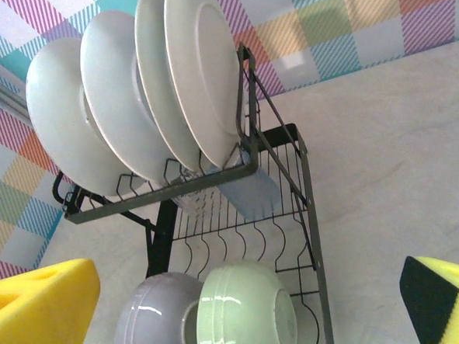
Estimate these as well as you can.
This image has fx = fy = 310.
In the wrist-mounted camera's frame, is an up or a down shift needed to point at the green bowl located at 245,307?
Answer:
down
Sideways distance, fingertips to the plate located at 66,130? Use centimeters. Count right as positive.
Answer:
-18.5
Please estimate how far the plate located at 66,130 lies ahead of the gripper tips along its pointing axis. Use centimeters.
Answer:
22.1
After a 11 cm push forward along its pointing axis, is the end effector still shy of the green bowl?
Answer:
Yes.
